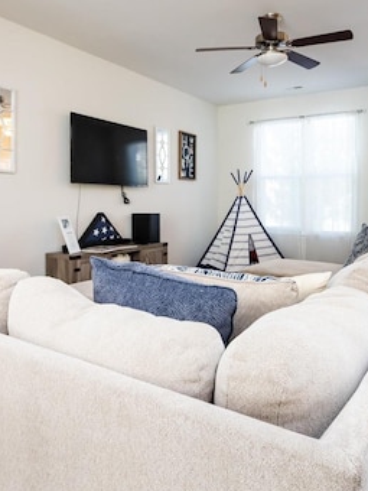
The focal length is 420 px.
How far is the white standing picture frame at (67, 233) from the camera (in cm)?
380.7
